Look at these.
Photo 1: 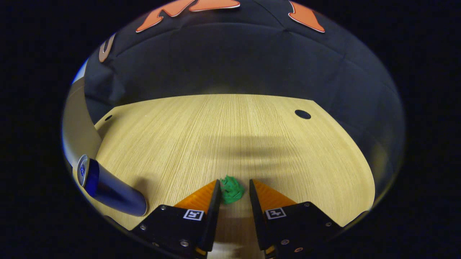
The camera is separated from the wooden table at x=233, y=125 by 25.2cm.
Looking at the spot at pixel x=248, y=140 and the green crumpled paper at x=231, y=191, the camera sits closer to the green crumpled paper at x=231, y=191.
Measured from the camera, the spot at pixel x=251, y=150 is 19.7cm away.
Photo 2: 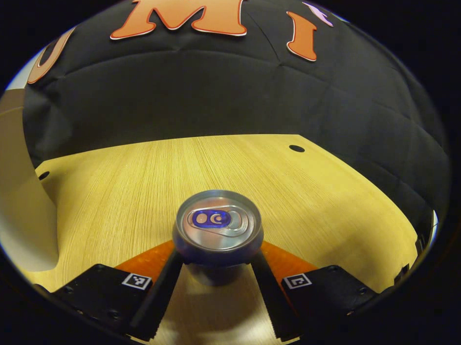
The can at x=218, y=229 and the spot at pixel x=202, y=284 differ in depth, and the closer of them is the can at x=218, y=229.
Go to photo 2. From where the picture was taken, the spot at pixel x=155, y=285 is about 6.1cm away.
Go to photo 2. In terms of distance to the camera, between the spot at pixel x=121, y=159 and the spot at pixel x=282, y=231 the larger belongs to the spot at pixel x=121, y=159.
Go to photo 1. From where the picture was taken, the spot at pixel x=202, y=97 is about 37.7cm away.
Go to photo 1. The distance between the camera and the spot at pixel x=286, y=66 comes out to 29.6cm.
